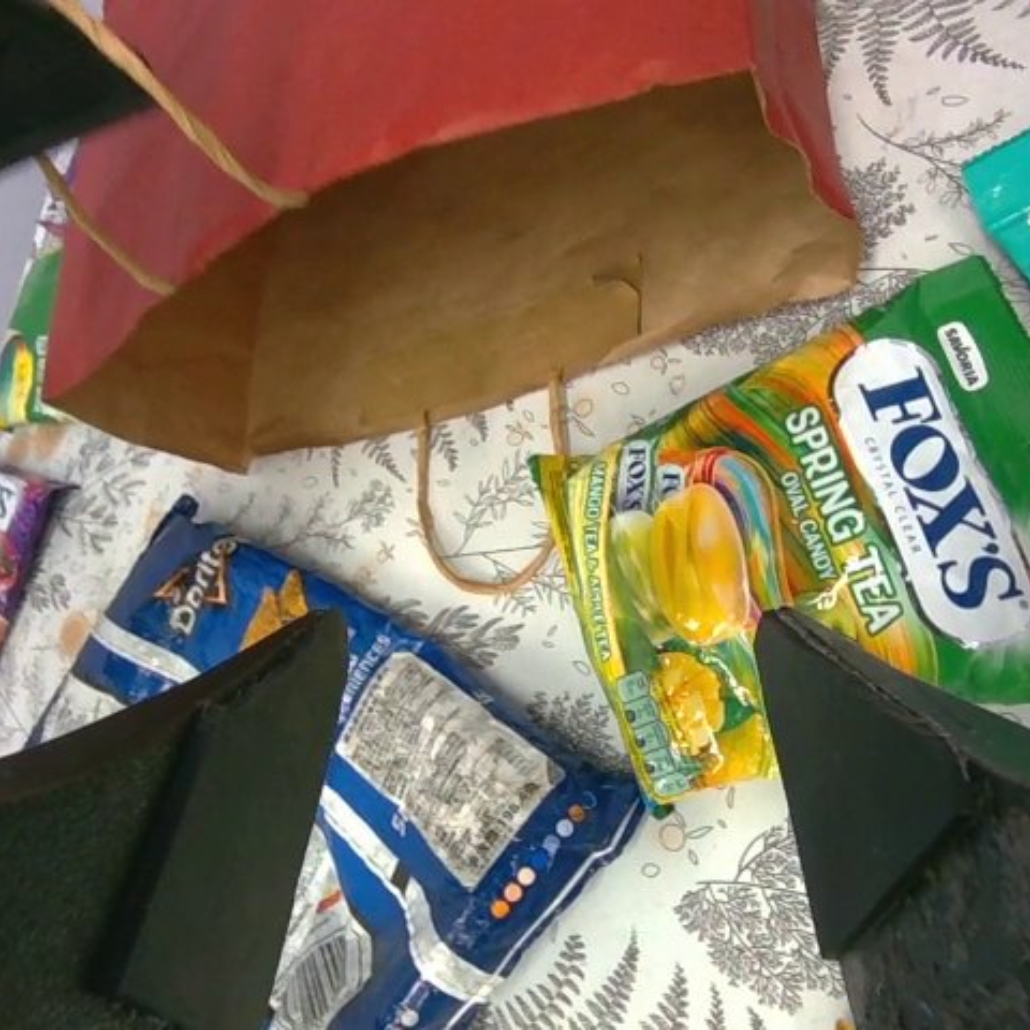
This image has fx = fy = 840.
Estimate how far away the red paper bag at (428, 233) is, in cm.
34.4
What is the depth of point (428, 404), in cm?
39.0
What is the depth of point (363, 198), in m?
0.450
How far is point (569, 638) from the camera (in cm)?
32.3
